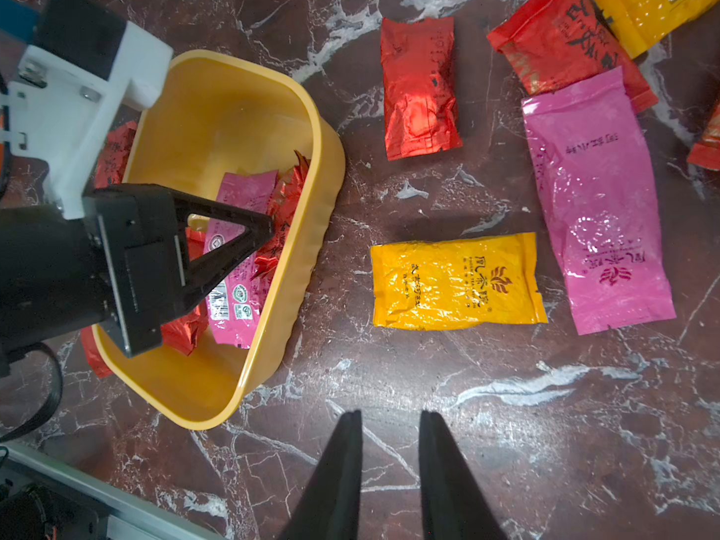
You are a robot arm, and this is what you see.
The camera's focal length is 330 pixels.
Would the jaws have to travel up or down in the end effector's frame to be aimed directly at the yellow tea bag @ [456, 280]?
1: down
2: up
1

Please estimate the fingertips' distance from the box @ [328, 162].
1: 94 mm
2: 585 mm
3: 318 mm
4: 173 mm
4

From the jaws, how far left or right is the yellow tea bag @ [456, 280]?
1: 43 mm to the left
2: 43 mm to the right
2

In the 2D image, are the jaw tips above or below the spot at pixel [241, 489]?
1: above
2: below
1

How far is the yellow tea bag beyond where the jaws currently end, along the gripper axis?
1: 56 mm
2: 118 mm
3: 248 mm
2

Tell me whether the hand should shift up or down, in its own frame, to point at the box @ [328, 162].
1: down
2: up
2

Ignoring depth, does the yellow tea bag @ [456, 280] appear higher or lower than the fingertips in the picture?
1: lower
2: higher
2

